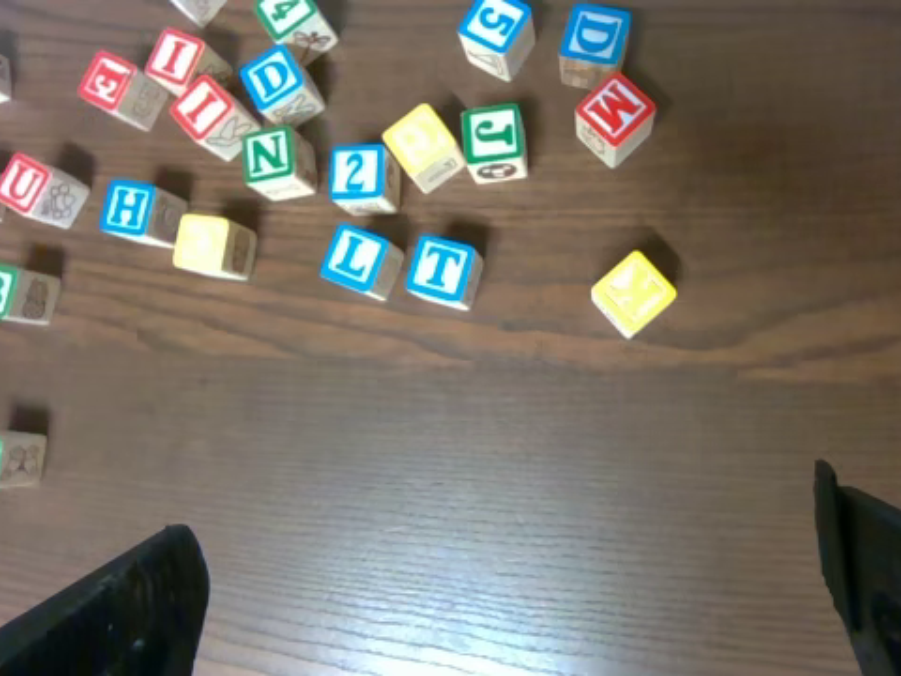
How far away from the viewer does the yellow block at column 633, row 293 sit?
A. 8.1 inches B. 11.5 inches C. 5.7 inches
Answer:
B
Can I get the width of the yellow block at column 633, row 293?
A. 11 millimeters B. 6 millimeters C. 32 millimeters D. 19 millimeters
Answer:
C
